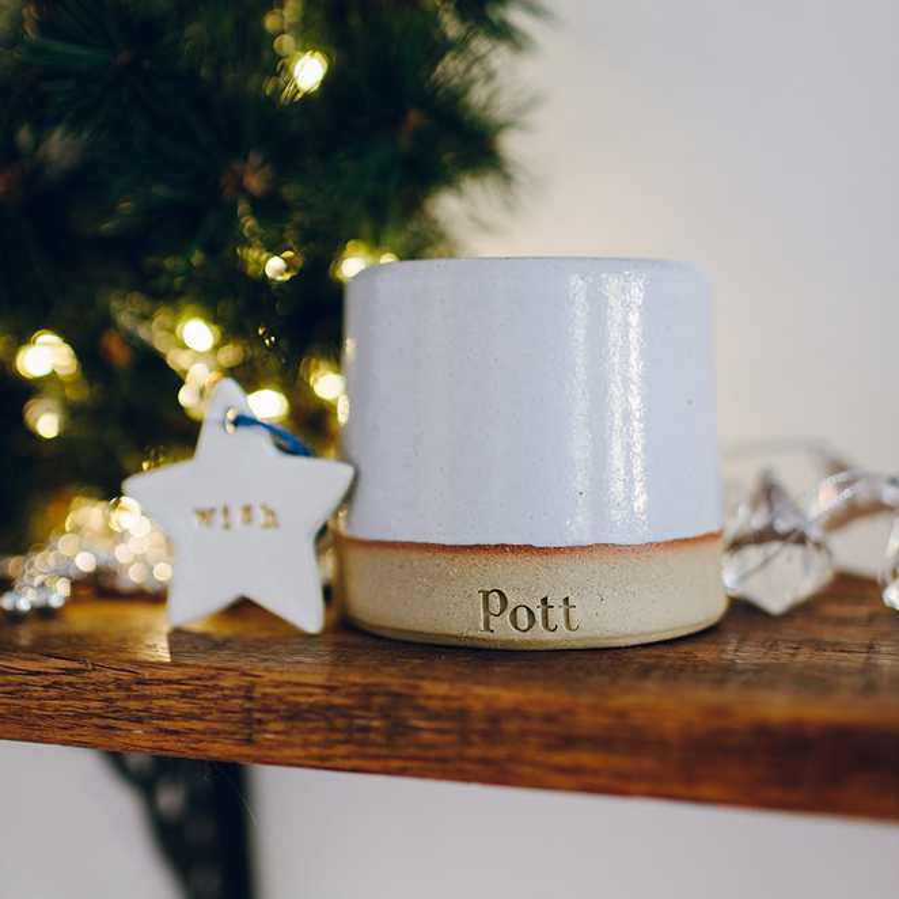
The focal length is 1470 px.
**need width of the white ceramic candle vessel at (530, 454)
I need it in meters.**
0.087 m

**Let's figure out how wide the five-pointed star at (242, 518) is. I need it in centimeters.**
6.0 cm

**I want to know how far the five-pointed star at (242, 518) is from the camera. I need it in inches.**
13.9 in

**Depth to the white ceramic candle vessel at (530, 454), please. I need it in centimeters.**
32.0 cm

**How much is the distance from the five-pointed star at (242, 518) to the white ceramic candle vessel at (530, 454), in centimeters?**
7.6 cm

